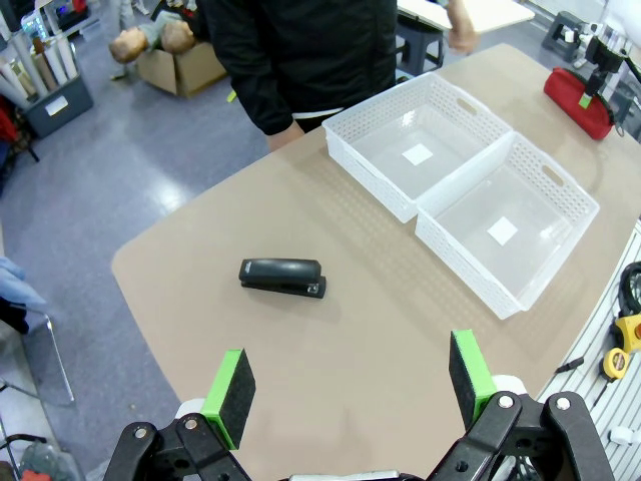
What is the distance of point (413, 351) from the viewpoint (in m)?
0.47

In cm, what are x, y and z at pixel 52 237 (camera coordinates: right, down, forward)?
(-152.0, -5.0, 166.3)

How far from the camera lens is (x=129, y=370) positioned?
1327mm

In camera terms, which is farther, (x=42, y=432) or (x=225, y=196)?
(x=42, y=432)

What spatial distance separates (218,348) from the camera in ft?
1.56

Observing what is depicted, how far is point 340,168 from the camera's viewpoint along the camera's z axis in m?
0.63

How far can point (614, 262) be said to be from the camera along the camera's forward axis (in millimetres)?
534

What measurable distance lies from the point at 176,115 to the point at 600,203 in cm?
224.1

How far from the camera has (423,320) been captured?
0.49m

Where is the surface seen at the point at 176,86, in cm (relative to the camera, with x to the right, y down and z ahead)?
(-93.4, -103.3, 206.7)

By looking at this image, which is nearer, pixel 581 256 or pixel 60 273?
pixel 581 256

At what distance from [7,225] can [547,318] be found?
8.820 feet

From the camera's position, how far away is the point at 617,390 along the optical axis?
0.53 m

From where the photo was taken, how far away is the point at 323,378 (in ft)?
1.49

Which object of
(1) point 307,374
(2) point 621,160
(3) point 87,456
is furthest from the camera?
(3) point 87,456

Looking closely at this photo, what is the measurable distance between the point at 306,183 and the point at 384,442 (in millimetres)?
420

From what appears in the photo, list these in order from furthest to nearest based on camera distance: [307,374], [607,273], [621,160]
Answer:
[621,160] → [607,273] → [307,374]

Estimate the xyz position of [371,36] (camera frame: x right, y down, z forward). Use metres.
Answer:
(0.101, -0.429, 0.654)

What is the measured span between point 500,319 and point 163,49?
235.4cm

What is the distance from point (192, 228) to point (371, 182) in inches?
11.76

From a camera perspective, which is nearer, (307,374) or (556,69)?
(307,374)

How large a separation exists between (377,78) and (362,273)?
48.6cm

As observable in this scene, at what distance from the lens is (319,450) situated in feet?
1.34
